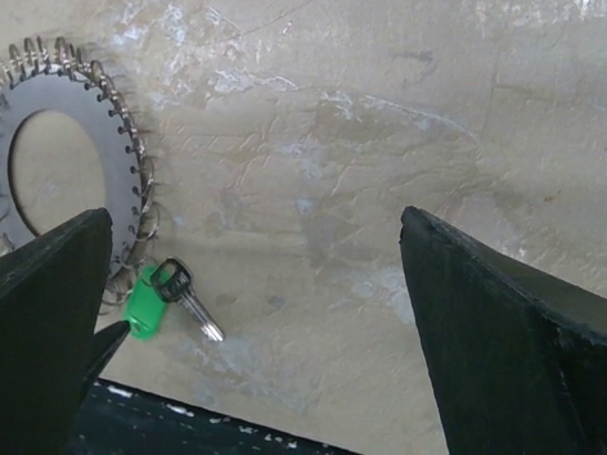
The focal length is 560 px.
Question: Moving forward 10 centimeters along where it's aimed, does the hand stay short of the green key? Return JSON.
Answer: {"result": false}

Question: How far left or right should I steer the arm to line up with the green key (cm)? Return JSON. Use signs: + is right.
Answer: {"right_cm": -6.3}

